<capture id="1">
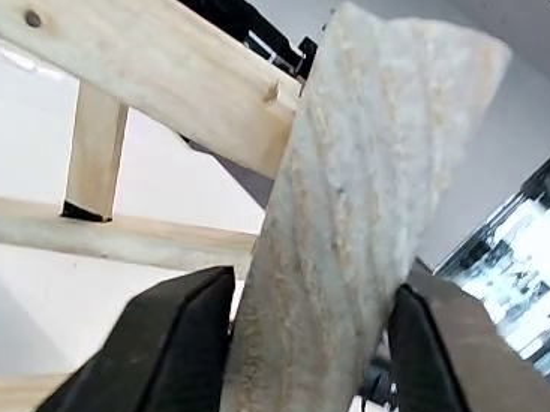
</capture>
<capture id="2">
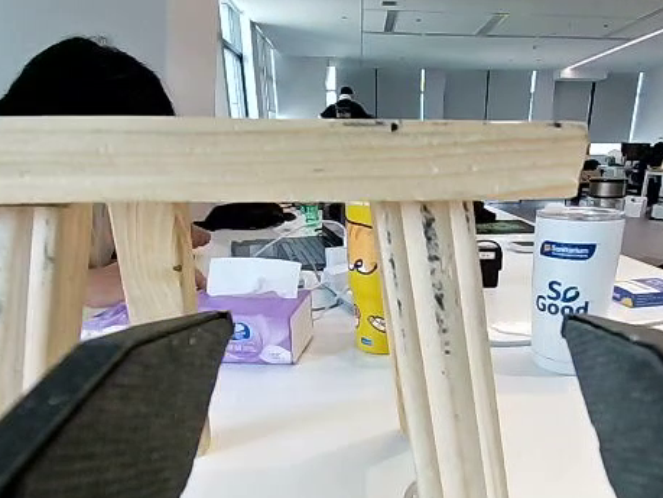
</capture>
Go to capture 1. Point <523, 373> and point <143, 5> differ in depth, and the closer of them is point <523, 373>.
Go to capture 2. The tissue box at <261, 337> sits 48 centimeters from the camera.
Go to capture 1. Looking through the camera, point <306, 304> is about 8 centimeters away.
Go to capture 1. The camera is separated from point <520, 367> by 6 centimeters.
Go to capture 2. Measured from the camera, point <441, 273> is 12 centimeters away.
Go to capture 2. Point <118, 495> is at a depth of 6 centimeters.
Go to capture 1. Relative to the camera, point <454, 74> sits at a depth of 8 centimeters.
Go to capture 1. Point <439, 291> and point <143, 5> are 9 centimeters apart.
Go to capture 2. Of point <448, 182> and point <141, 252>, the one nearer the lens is point <448, 182>.
